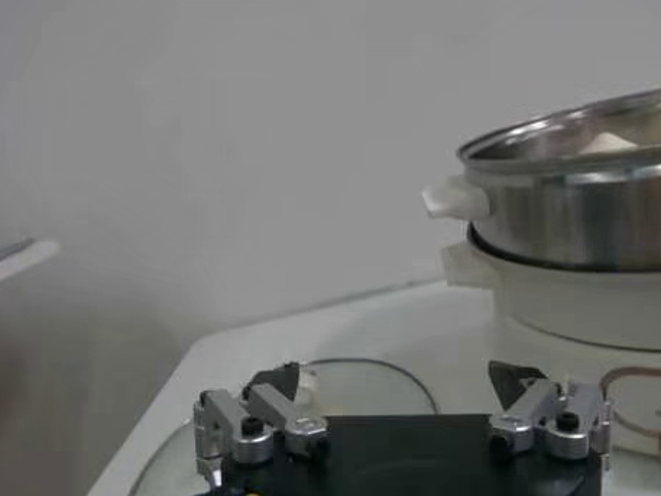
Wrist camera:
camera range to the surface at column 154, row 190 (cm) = 71.6
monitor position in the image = no monitor visible
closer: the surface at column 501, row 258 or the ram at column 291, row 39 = no ram visible
